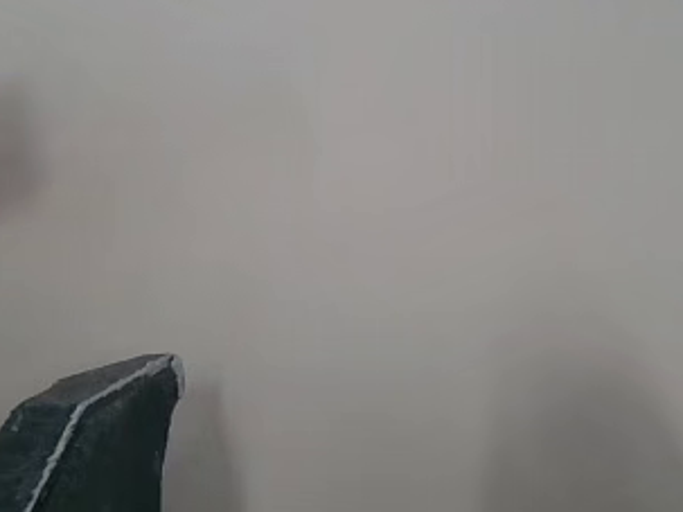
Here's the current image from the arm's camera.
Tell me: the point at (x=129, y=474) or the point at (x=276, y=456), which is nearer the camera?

The point at (x=129, y=474).

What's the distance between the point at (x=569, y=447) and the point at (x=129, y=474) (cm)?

5.9cm.

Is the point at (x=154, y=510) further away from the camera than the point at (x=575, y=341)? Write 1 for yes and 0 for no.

0

